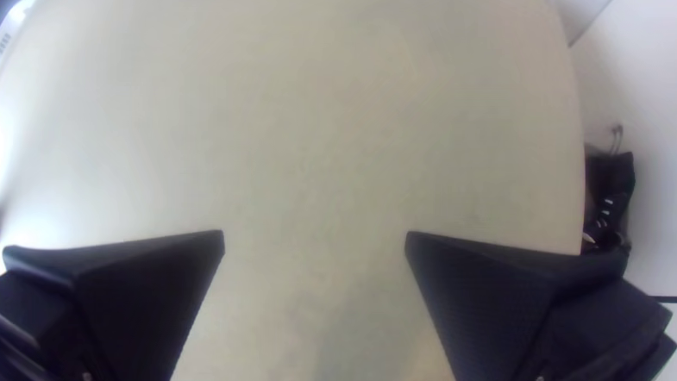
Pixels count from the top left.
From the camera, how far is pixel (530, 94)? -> 30.3 cm
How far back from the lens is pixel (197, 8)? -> 31.9 cm
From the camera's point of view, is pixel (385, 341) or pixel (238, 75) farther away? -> pixel (238, 75)
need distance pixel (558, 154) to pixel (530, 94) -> 8.3 cm
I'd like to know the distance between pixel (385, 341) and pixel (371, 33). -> 33.4 cm
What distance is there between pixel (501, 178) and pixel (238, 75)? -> 31.1 cm
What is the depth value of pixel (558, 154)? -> 29.0 cm
